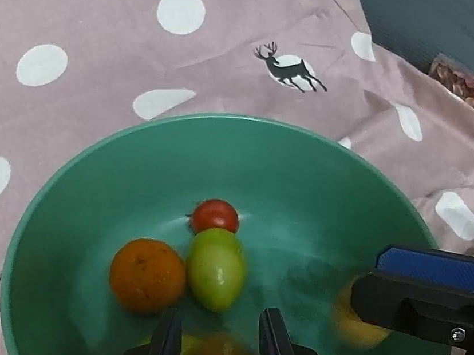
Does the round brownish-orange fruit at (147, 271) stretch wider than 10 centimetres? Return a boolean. false
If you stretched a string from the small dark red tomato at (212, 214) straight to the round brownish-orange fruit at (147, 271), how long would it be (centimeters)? about 6.4 centimetres
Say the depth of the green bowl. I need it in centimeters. about 23.2 centimetres
